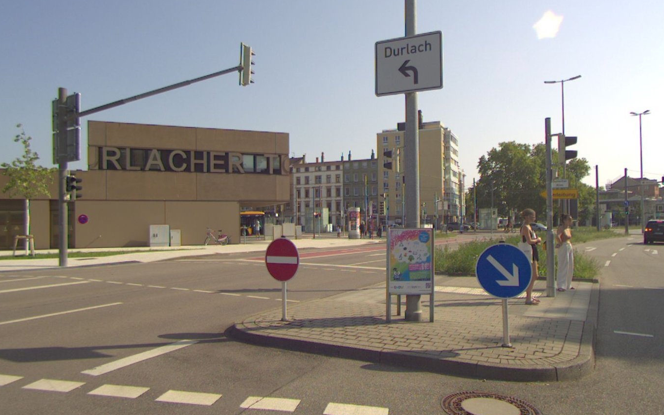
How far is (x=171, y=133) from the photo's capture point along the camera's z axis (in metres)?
31.1

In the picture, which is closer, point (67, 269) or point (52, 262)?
point (67, 269)

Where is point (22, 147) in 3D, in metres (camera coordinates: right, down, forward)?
(-13.95, -2.58, 21.52)

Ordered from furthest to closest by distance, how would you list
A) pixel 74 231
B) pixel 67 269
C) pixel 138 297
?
pixel 74 231
pixel 67 269
pixel 138 297

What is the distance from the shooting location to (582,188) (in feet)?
55.6

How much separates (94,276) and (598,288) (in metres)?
11.8

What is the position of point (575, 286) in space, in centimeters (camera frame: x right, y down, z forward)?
(542, 169, 1078)

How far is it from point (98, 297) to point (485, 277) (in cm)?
692

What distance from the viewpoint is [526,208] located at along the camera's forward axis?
30.0ft

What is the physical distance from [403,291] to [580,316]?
2787 millimetres

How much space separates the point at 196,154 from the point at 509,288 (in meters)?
29.1

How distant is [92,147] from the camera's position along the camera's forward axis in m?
29.3

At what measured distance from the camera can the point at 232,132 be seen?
107ft

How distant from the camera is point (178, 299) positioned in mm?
8813

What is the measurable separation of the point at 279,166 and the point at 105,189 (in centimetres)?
1129

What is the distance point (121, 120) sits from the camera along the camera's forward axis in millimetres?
29917

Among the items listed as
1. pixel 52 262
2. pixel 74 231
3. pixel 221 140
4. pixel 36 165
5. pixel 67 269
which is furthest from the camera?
pixel 221 140

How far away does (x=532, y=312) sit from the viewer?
25.1 feet

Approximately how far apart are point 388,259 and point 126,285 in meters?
6.66

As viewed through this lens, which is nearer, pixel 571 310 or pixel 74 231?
pixel 571 310

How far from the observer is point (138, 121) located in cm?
3029

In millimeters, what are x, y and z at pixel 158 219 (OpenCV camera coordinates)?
(-11105, 751, 30630)

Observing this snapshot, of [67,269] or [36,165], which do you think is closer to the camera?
[67,269]
